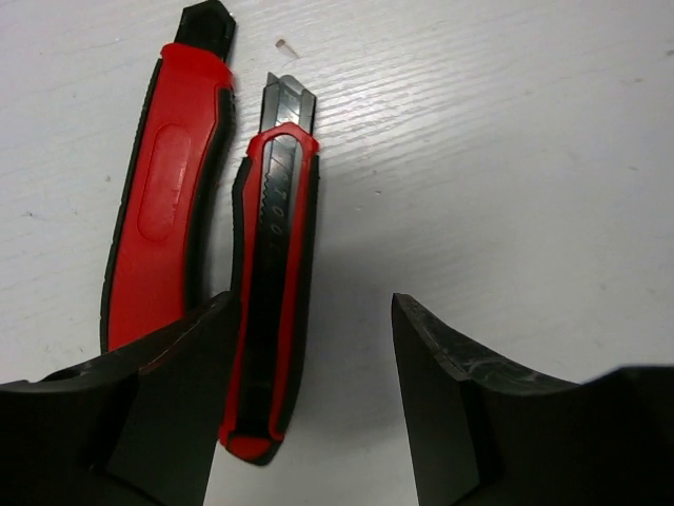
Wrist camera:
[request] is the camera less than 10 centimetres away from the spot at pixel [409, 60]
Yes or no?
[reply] no
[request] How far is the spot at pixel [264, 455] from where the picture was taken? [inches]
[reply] 7 inches
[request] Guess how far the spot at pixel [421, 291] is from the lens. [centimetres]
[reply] 18 centimetres
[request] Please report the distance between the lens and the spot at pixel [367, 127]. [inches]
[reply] 7 inches
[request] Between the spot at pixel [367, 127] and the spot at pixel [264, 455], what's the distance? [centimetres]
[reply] 15 centimetres
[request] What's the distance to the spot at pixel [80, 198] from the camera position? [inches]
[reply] 7 inches
